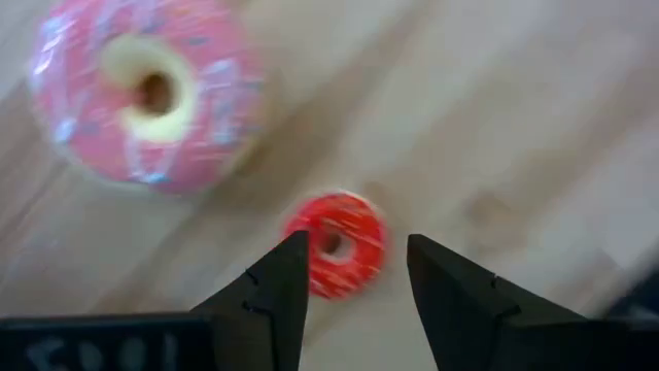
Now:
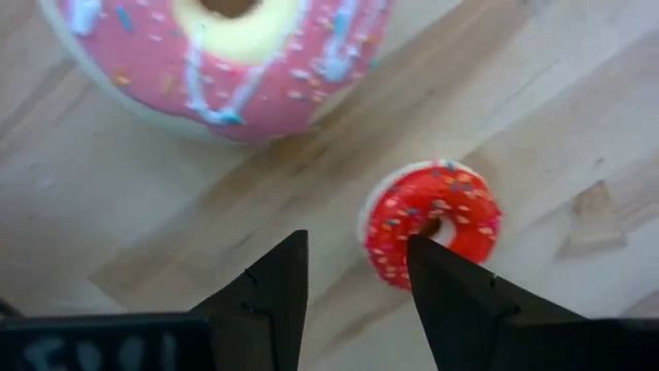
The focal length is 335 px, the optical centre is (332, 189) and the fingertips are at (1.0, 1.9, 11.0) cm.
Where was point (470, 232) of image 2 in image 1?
[364, 244]
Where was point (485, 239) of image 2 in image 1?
[376, 249]
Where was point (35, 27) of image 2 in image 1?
[37, 149]
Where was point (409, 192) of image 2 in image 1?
[307, 215]
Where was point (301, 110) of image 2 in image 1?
[208, 167]
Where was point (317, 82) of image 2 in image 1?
[215, 148]
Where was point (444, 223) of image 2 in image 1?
[343, 239]
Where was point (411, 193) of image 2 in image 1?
[308, 216]
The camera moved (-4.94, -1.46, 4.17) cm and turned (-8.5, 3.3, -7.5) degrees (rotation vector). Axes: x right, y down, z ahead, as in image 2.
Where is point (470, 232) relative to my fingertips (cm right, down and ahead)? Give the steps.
Match in image 1: (364, 244)
Lens distortion: small
Without the rotation = (364, 244) rotated by (8.5, -3.3, 7.5) degrees = (340, 196)
Shift in x = 340 - 470 = -130 px
Pixels from centre = 340 - 332 = 8 px
Depth = (focal length · move right - pixels from centre · move ahead) / shift = (335 · (-4.94) - 8 · 4.17) / (-130) = (-1654.9 - 33.36) / (-130) = -1688.26 / (-130) = 13.0 cm
Right of the camera = (x - centre x) · depth / focal length = (470 - 332) · 13.0 / 335 = 5.4 cm
Down from the camera = (y - centre y) · depth / focal length = (232 - 189) · 13.0 / 335 = 1.7 cm
Offset = (right, down, depth) - fingertips = (5.4, 1.7, 13.0) - (1.0, 1.9, 11.0) = (4.4, -0.2, 2.0) cm
Would closing now pinch that exact spot? no
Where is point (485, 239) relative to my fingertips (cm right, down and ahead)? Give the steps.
Match in image 1: (376, 249)
Lens distortion: small
Without the rotation = (376, 249) rotated by (8.5, -3.3, 7.5) degrees = (351, 202)
Shift in x = 351 - 485 = -134 px
Pixels from centre = 351 - 332 = 19 px
Depth = (focal length · move right - pixels from centre · move ahead) / shift = (335 · (-4.94) - 19 · 4.17) / (-134) = (-1654.9 - 79.23) / (-134) = -1734.13 / (-134) = 12.9 cm
Right of the camera = (x - centre x) · depth / focal length = (485 - 332) · 12.9 / 335 = 5.9 cm
Down from the camera = (y - centre y) · depth / focal length = (239 - 189) · 12.9 / 335 = 1.9 cm
Offset = (right, down, depth) - fingertips = (5.9, 1.9, 12.9) - (1.0, 1.9, 11.0) = (4.9, 0.0, 1.9) cm
Would closing now pinch that exact spot? no
